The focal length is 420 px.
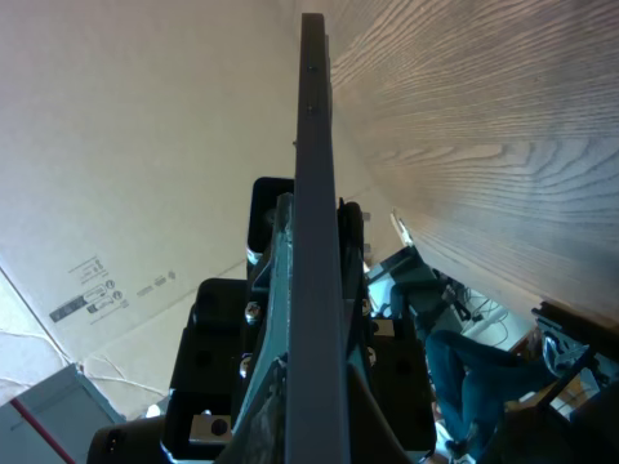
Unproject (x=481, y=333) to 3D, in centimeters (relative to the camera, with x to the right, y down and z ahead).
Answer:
(152.4, 89.5, 362.8)

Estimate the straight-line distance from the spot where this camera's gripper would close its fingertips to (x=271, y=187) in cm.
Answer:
13.6

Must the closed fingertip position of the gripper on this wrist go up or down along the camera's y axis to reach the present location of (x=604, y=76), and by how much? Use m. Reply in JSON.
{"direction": "up", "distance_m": 0.128}

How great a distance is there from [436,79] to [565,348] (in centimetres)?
31.2

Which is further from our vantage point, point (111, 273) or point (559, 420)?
point (111, 273)

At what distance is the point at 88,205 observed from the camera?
2.390ft

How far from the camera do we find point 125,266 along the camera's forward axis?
743 millimetres

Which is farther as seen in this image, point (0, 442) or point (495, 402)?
point (0, 442)

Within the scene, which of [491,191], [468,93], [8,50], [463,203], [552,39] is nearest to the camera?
[552,39]

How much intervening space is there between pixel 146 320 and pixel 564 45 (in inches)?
28.53

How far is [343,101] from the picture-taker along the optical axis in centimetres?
74.6

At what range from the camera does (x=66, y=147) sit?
2.359 ft

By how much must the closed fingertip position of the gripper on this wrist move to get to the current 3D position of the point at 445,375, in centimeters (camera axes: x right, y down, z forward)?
(74.2, 75.3, 216.2)

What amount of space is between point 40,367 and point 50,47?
0.534m

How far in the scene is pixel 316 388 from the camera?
62 millimetres

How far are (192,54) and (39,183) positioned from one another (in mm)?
340

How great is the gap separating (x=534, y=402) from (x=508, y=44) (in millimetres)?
314

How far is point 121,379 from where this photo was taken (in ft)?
2.436

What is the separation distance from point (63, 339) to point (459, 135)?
0.702 m

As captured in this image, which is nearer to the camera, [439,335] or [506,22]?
[506,22]

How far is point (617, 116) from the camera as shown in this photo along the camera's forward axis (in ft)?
0.812

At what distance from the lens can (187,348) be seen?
0.597 feet

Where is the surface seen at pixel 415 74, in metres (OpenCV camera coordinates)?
(0.116, -0.172, 0.449)

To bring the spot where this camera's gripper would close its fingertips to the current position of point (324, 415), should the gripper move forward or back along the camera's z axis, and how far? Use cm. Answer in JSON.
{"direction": "back", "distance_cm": 3.5}

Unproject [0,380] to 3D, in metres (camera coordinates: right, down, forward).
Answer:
(-0.506, 0.244, 0.706)

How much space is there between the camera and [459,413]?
2.115 metres

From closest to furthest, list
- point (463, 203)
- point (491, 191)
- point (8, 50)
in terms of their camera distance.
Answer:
1. point (491, 191)
2. point (463, 203)
3. point (8, 50)
